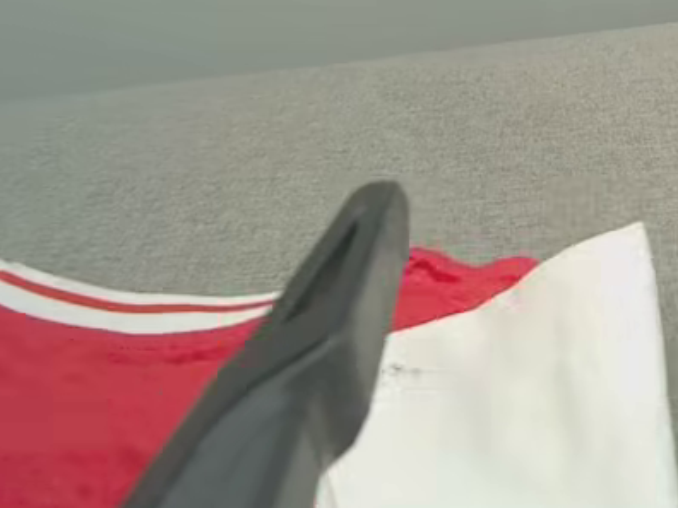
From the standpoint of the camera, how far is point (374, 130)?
36.9 centimetres

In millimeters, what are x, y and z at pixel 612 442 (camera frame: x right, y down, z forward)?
(65, 46, 201)

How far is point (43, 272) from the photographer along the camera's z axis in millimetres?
342

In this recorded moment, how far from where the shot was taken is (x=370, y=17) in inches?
25.70

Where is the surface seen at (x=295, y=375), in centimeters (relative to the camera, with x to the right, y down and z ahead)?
(-0.4, 1.1, 8.4)

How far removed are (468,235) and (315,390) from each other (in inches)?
8.51

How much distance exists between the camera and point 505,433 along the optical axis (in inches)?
8.46

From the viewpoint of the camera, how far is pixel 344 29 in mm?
666

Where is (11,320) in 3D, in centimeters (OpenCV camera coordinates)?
(-10.0, 1.9, 30.2)

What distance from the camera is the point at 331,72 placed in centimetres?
43.6

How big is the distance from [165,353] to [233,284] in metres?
0.038

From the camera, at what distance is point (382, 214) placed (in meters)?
0.102

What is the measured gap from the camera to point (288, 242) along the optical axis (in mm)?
318

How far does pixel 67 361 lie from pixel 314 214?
0.307 ft

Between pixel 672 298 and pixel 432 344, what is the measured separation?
75mm

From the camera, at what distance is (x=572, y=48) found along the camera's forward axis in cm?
40.0

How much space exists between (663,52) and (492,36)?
0.271 metres
